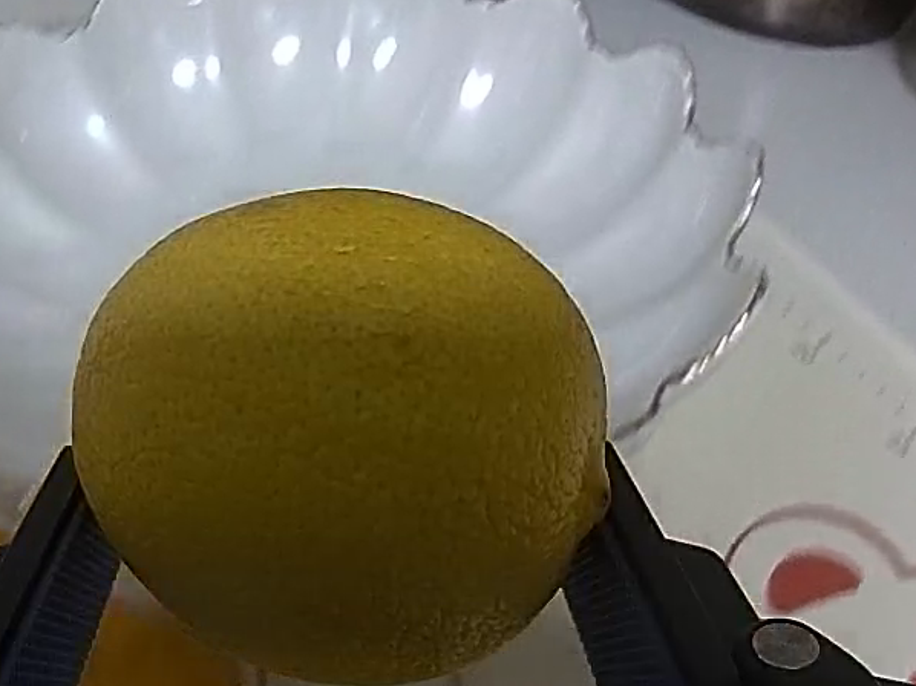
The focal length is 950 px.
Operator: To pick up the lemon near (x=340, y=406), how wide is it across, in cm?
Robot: I'd say 5.5 centimetres.
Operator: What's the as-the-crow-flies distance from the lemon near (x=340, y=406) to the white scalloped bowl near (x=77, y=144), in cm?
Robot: roughly 30.2 centimetres
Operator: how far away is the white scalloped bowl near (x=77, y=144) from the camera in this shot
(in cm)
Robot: That's 36.6 centimetres.
